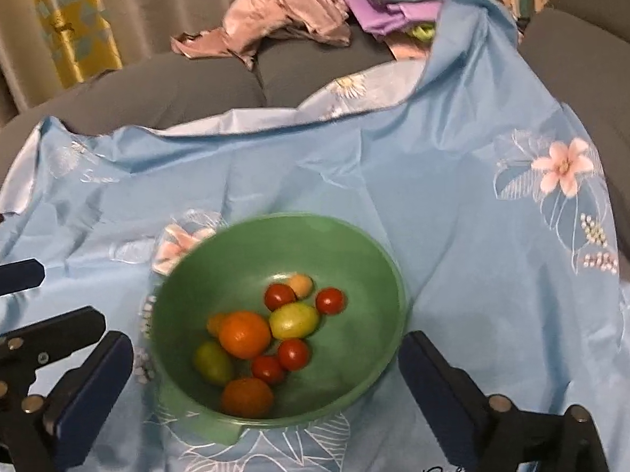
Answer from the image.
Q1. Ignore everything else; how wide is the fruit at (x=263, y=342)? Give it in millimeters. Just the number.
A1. 47

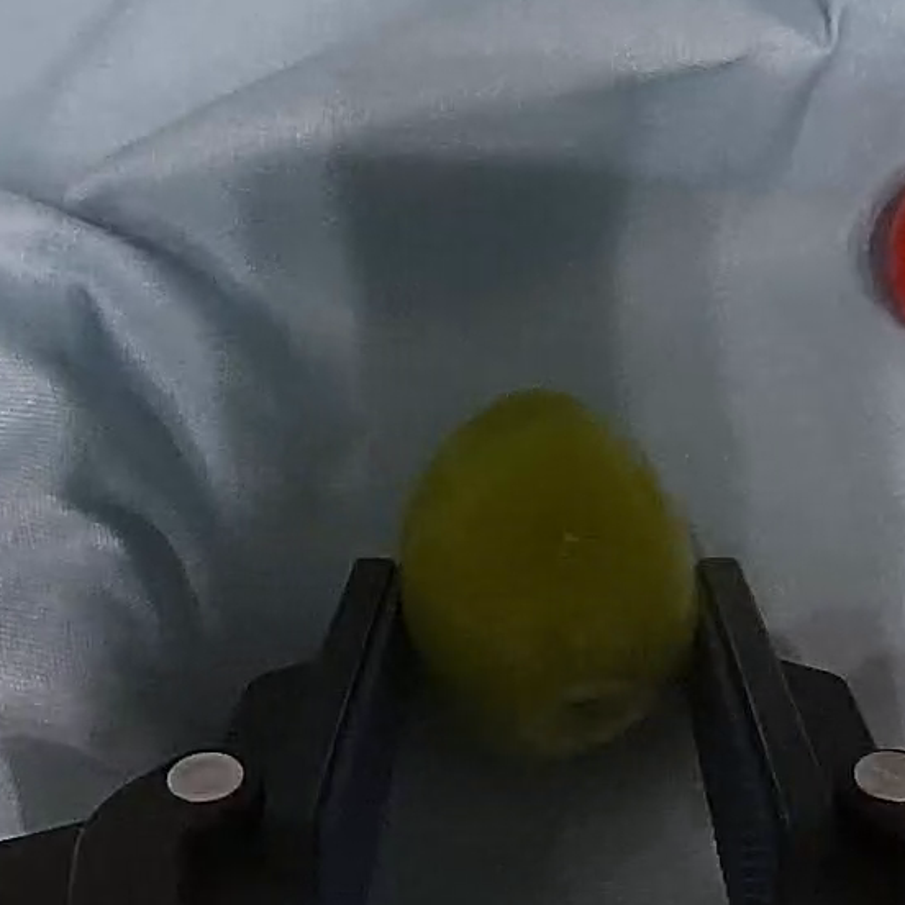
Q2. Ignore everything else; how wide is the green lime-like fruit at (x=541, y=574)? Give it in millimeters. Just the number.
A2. 32

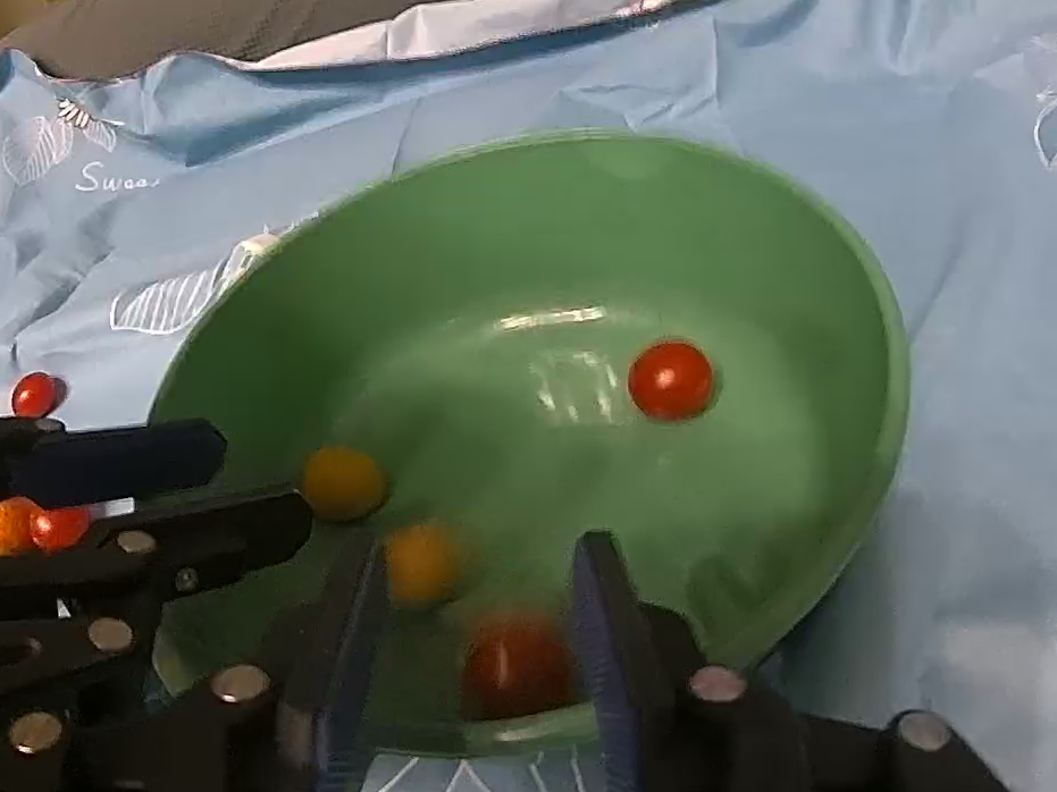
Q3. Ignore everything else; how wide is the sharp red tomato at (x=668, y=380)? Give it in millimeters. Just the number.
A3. 30

